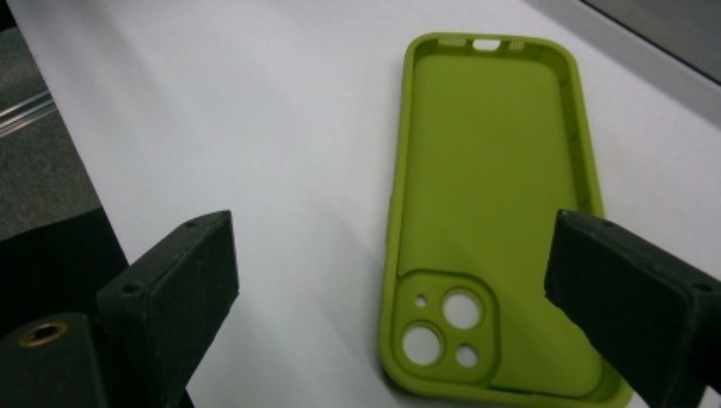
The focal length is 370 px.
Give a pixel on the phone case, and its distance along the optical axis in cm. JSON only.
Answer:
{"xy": [493, 213], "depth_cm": 14.4}

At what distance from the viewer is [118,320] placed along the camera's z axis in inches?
2.29

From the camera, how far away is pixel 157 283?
6.2cm

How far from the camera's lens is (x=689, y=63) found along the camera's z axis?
6.80 inches

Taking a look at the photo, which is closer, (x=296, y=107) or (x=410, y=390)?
(x=410, y=390)

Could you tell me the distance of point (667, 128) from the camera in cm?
16.1

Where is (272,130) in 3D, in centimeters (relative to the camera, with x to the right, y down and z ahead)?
(-3.9, -3.4, 16.6)

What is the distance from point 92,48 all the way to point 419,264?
20.3cm

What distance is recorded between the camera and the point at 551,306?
127mm

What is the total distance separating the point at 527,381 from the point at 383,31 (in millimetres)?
172

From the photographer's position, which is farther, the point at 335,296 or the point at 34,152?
the point at 34,152

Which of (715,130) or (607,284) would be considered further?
(715,130)

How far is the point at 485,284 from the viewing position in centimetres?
13.1

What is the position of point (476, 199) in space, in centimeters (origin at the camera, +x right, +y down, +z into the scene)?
(4.7, -0.2, 14.6)

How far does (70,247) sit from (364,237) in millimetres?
222

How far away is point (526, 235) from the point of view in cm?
13.9

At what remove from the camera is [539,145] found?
0.515 ft

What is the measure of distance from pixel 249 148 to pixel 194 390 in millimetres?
95
